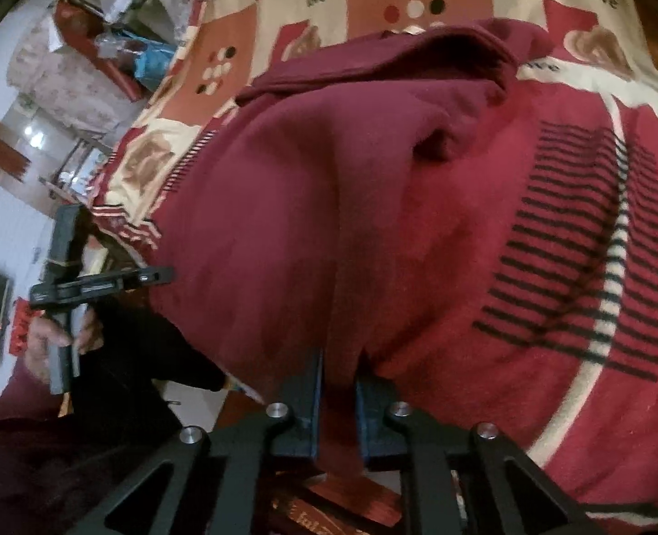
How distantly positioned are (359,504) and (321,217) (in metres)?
0.534

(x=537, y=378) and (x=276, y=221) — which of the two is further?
(x=276, y=221)

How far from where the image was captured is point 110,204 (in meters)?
0.490

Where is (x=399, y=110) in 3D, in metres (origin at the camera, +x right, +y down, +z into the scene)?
(0.037, -0.083, 0.128)

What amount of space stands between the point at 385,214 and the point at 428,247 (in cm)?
3.1

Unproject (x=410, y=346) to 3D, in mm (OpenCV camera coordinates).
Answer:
(35, 34, 114)

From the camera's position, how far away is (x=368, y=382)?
0.095 metres

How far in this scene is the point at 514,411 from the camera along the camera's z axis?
3.20 inches

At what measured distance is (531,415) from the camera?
0.251 feet

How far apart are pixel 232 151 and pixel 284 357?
23.7 cm

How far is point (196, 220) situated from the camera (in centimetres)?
26.7

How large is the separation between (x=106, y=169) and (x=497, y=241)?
2.660ft

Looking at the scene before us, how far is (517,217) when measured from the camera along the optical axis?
0.110 metres

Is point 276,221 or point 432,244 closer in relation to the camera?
point 432,244

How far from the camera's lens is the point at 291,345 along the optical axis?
15.1cm

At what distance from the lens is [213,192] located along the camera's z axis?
269 mm

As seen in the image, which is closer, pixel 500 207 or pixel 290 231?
pixel 500 207
